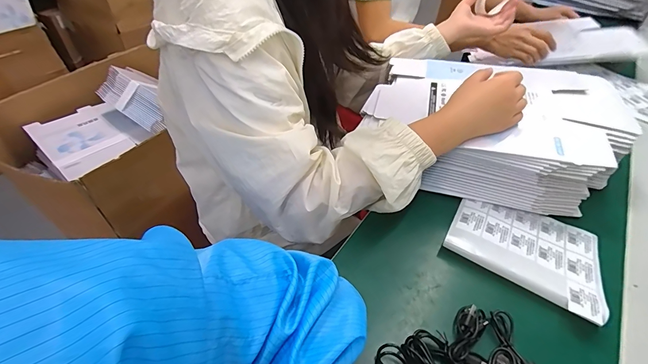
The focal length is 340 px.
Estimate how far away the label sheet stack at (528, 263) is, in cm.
41.8
